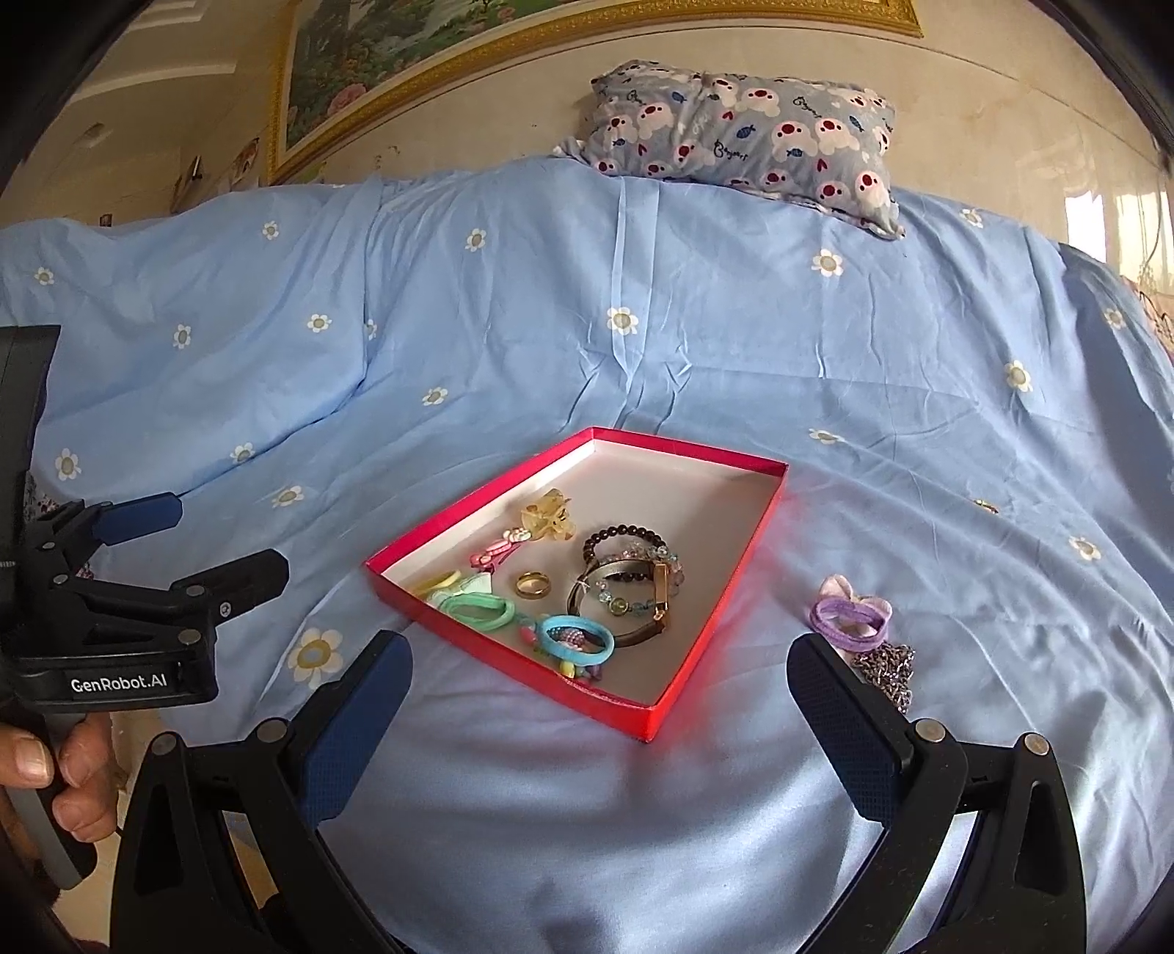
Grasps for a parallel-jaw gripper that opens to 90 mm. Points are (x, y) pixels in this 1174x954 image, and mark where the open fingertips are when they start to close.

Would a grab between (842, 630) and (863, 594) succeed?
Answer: Yes

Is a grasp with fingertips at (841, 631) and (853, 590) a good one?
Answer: Yes

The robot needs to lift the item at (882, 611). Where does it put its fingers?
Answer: [[850, 634], [863, 592]]

